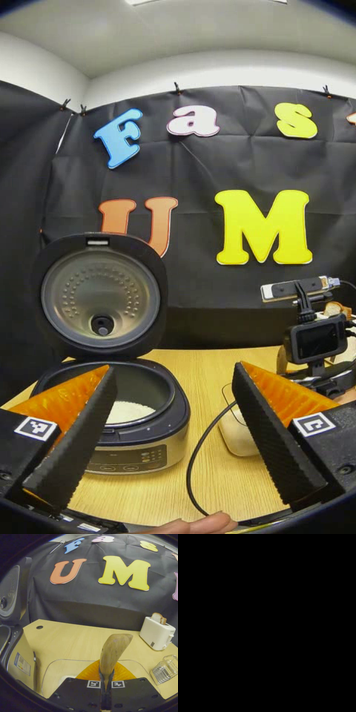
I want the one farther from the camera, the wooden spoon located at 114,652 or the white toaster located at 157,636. The white toaster is the farther one.
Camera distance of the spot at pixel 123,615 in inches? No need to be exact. Approximately 21 in.
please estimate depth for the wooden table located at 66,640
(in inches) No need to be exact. Looks like 16 in.
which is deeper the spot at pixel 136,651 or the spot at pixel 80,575 That would be the spot at pixel 80,575.
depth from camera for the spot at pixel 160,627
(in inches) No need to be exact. Somewhere near 12 in.
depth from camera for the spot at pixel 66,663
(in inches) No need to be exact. Around 10 in.
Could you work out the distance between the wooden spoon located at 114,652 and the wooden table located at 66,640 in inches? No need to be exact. 14 in
